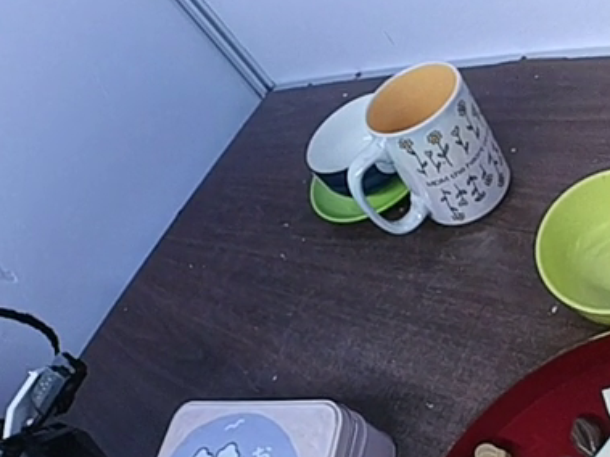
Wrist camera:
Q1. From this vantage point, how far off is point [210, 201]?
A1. Around 772 mm

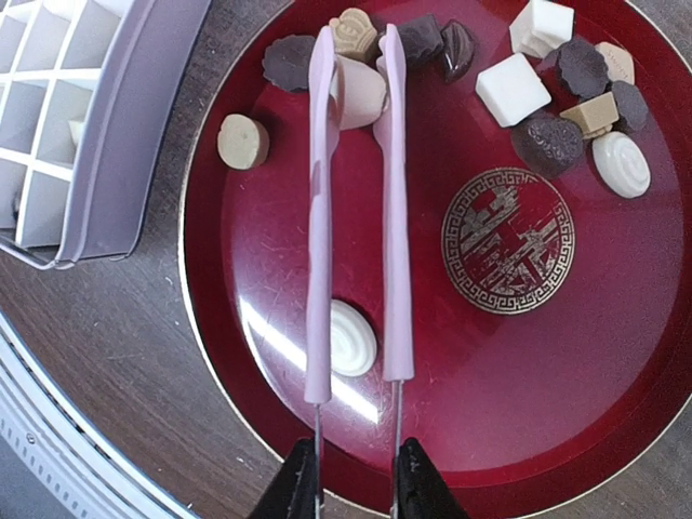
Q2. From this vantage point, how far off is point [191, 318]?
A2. Around 151 mm

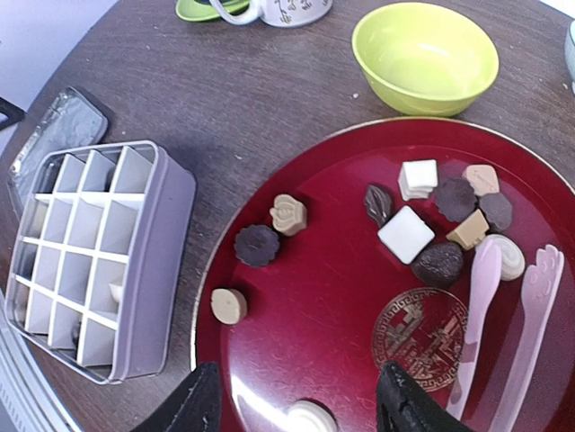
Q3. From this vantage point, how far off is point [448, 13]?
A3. Around 194 mm

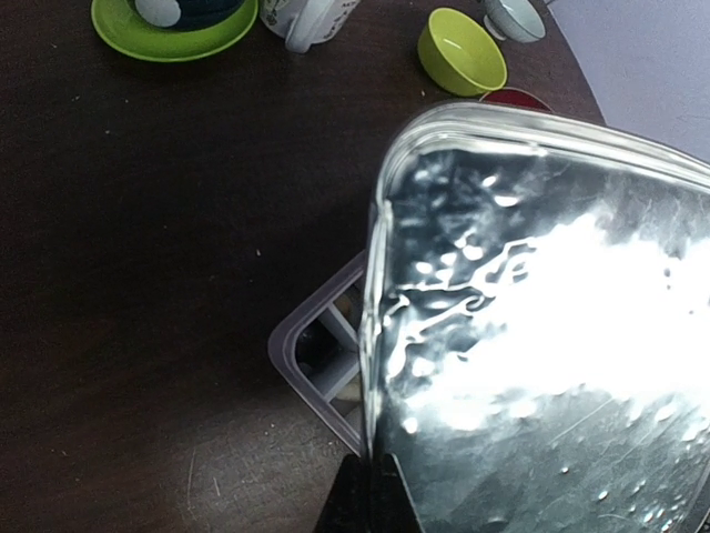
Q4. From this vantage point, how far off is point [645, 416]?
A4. Around 115 mm

